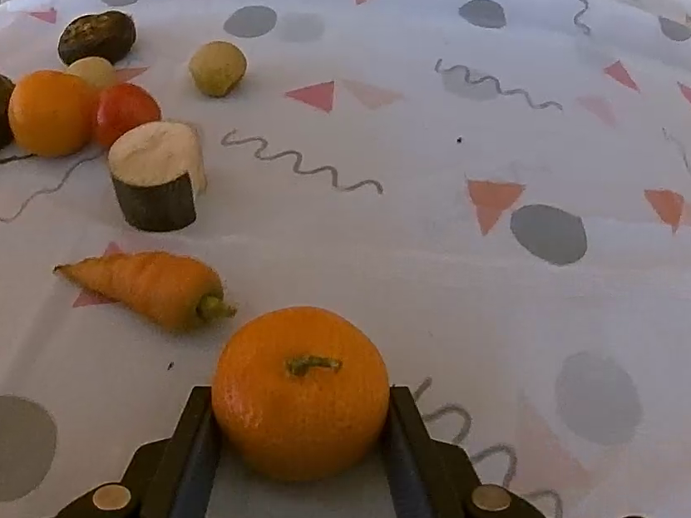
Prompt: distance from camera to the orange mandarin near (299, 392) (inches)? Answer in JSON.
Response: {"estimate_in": 3.8}

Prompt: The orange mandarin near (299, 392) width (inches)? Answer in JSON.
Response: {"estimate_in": 1.5}

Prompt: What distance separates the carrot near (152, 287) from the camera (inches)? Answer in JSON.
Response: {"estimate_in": 5.4}

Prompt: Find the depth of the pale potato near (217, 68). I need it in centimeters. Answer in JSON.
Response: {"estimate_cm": 21.4}

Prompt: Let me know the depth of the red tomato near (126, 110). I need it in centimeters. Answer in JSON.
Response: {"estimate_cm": 18.2}

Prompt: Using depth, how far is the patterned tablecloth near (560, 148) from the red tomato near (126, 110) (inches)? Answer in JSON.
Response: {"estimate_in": 7.1}

